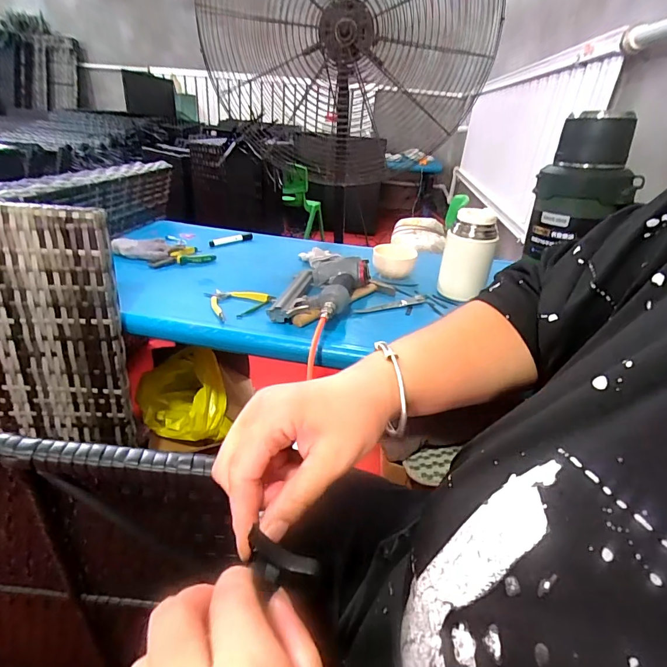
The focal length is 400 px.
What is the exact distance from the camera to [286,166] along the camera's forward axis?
2.514 m

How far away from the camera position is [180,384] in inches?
42.90

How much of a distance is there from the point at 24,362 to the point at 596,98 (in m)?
1.434

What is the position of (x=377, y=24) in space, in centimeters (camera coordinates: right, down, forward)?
(11.5, -81.9, 106.4)

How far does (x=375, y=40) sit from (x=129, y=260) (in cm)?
89.6

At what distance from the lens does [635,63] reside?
92.2 cm

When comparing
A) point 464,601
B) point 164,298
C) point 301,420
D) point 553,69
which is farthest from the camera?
point 553,69

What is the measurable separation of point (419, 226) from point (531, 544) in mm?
2065

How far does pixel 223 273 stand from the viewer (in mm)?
939

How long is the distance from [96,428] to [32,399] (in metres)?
0.117

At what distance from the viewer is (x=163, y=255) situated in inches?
38.43

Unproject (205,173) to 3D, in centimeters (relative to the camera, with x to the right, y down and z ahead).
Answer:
(-57.5, -71.6, 180.3)

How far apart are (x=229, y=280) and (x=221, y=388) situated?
26.0 cm

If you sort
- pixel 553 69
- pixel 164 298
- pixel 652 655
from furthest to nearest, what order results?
1. pixel 553 69
2. pixel 164 298
3. pixel 652 655

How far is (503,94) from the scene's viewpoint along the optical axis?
2000mm

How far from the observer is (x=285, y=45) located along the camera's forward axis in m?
1.155

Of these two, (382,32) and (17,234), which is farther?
(382,32)

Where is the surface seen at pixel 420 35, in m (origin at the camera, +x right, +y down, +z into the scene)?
(0.224, -0.764, 1.032)

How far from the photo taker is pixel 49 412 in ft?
2.354

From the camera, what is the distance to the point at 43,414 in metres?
0.716

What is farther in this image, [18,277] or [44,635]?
[18,277]

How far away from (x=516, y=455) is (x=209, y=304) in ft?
2.266

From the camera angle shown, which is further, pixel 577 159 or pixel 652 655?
pixel 577 159
